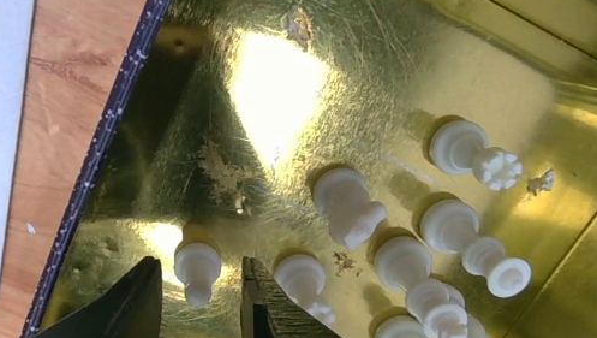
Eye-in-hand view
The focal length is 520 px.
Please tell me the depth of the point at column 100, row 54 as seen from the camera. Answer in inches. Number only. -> 5.8
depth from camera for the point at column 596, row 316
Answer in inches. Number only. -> 7.3
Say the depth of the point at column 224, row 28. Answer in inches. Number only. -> 5.9
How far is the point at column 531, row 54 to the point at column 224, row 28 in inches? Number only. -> 3.8
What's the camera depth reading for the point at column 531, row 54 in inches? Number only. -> 6.9
